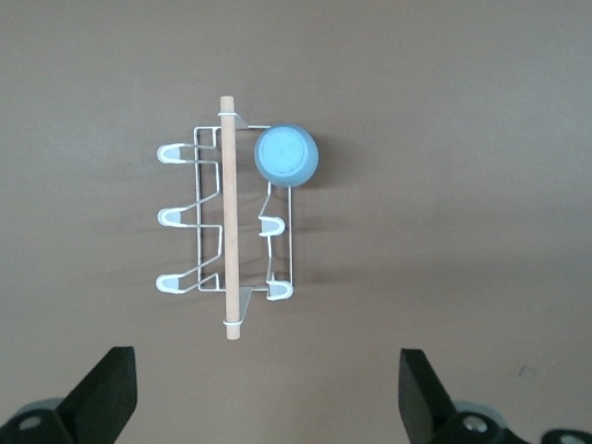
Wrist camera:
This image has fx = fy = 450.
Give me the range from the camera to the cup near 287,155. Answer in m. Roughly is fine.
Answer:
0.47
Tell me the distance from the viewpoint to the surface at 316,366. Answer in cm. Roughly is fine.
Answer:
66
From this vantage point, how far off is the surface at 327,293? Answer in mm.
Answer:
645
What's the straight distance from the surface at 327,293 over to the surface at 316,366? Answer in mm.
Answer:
109
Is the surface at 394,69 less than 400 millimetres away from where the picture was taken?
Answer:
Nope.
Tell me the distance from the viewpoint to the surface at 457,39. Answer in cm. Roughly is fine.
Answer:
61
